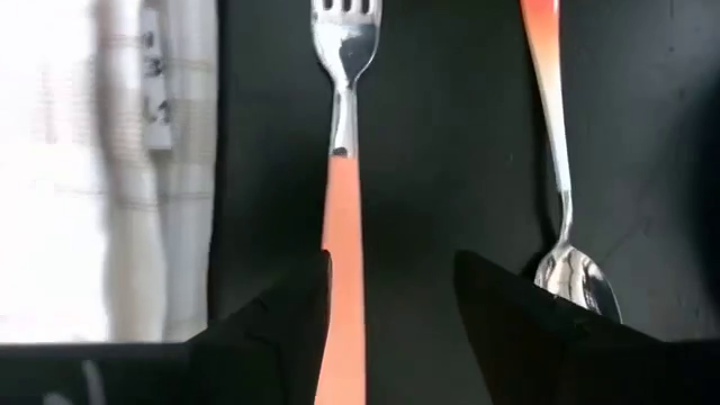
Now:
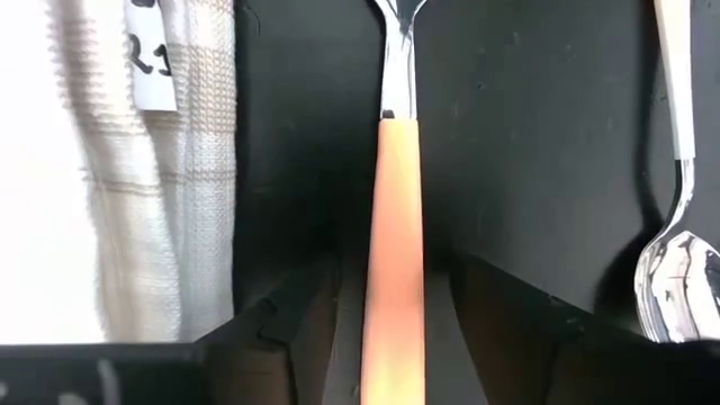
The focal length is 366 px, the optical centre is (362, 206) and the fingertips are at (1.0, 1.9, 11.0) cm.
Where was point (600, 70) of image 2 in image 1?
[498, 121]
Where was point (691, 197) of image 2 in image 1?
[571, 221]
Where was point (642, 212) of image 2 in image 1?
[540, 231]
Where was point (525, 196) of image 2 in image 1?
[449, 215]
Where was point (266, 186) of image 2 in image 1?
[237, 204]
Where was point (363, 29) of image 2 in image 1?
[317, 87]
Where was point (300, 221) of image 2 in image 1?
[264, 231]
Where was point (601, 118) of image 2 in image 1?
[502, 157]
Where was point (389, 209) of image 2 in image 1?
[338, 226]
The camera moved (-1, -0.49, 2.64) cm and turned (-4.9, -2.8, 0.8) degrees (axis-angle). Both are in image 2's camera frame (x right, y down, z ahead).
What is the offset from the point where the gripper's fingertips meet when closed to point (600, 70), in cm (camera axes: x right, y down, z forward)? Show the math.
Match in image 1: (498, 121)
Lens distortion: small
With the camera's turn undone = (498, 121) rotated by (4.9, 2.8, -0.8) degrees = (521, 83)
Shift in x = 521 - 600 = -79 px
Pixels from centre = 521 - 362 = 159 px
Depth = (focal length × move right - pixels from centre × move ahead) / shift = (366 × (-1) - 159 × 2.64) / (-79) = (-366 - 419.76) / (-79) = -785.76 / (-79) = 9.9 cm
Right of the camera = (x - centre x) × depth / focal length = (600 - 362) × 9.9 / 366 = 6.4 cm
Down from the camera = (y - centre y) × depth / focal length = (70 - 206) × 9.9 / 366 = -3.7 cm
Offset = (right, down, depth) - fingertips = (6.4, -3.7, 9.9) - (1.0, 1.9, 11.0) = (5.4, -5.6, -1.1) cm
Between the fingers? no
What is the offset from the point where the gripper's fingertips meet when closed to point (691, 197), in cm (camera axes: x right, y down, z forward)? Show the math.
Match in image 1: (571, 221)
Lens distortion: small
With the camera's turn undone = (571, 221) rotated by (4.9, 2.8, -0.8) degrees = (596, 187)
Shift in x = 596 - 691 = -95 px
Pixels from centre = 596 - 362 = 234 px
Depth = (focal length × move right - pixels from centre × move ahead) / shift = (366 × (-1) - 234 × 2.64) / (-95) = (-366 - 617.76) / (-95) = -983.76 / (-95) = 10.4 cm
Right of the camera ≈ 9.5 cm
Down from the camera ≈ -0.3 cm
Offset = (right, down, depth) - fingertips = (9.5, -0.3, 10.4) - (1.0, 1.9, 11.0) = (8.5, -2.2, -0.6) cm
Between the fingers? no
